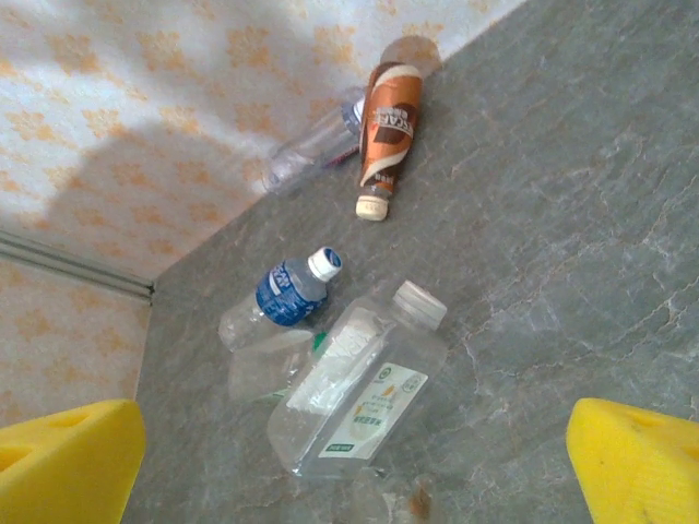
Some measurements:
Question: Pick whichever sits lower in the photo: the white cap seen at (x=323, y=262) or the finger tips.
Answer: In the photo, the finger tips appear lower than the white cap seen at (x=323, y=262).

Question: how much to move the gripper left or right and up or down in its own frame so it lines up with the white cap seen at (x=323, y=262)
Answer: In the gripper frame, pointing the fingers straight at the white cap seen at (x=323, y=262) calls for a shift of 1.2 inches left and 4.7 inches down.

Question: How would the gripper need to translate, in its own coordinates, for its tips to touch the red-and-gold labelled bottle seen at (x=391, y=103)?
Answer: Should be 1.5 inches right, 1.0 inches up and 15.5 inches forward.

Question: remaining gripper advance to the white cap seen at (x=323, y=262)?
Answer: Close to 12.5 inches.

